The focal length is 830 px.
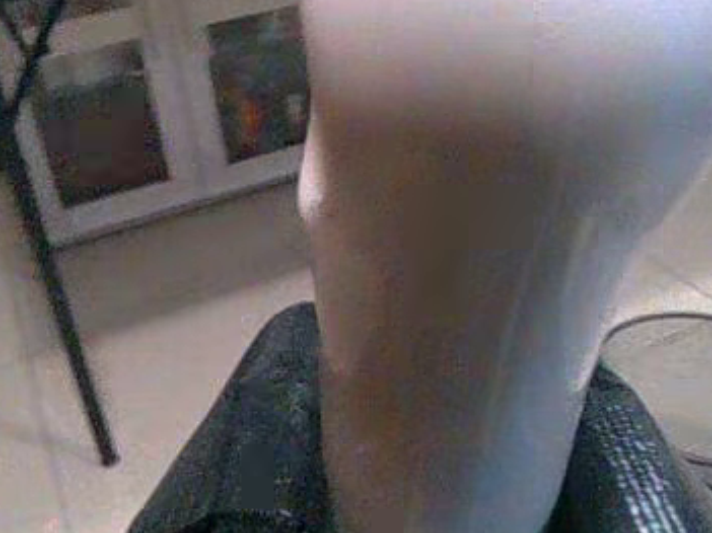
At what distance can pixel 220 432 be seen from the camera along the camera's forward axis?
72 millimetres

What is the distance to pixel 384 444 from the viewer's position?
0.193ft

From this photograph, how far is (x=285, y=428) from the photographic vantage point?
67 mm

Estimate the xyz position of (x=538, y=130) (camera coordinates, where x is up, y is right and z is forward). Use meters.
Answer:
(0.009, 0.012, 0.055)

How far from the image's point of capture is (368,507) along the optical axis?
0.063m

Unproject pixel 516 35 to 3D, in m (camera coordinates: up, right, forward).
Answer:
(0.015, 0.010, 0.053)

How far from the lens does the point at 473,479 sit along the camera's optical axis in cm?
5.8

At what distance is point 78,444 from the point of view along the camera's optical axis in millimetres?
1099

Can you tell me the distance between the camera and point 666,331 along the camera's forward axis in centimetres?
86.3

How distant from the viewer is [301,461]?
0.066 meters

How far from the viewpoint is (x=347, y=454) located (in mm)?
62

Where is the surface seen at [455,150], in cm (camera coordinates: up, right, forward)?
(0.8, 0.7, 5.6)
